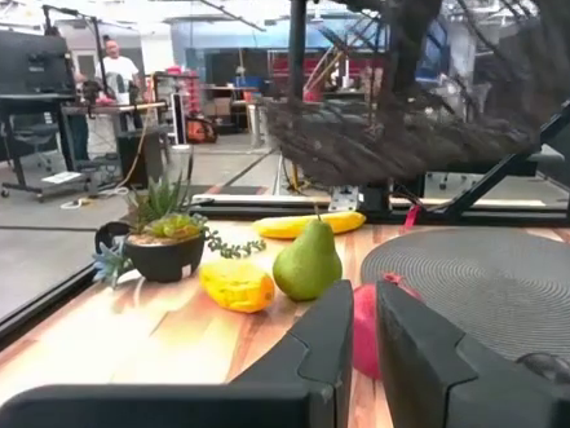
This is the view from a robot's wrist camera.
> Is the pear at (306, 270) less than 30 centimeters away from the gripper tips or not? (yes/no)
No.
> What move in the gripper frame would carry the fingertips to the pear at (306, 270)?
Left 3.4 centimeters; down 15.8 centimeters; forward 34.0 centimeters.
